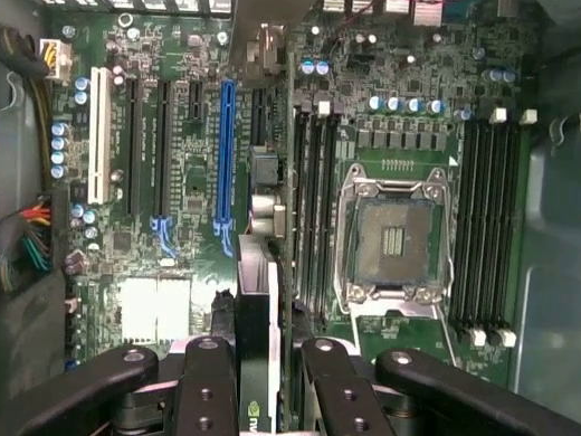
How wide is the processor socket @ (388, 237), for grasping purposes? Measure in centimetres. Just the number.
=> 8
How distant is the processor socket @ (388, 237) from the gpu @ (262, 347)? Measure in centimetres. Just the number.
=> 20
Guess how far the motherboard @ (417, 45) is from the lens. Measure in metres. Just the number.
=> 0.29
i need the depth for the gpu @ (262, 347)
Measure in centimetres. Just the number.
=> 12
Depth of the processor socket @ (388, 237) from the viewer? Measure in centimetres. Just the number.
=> 30
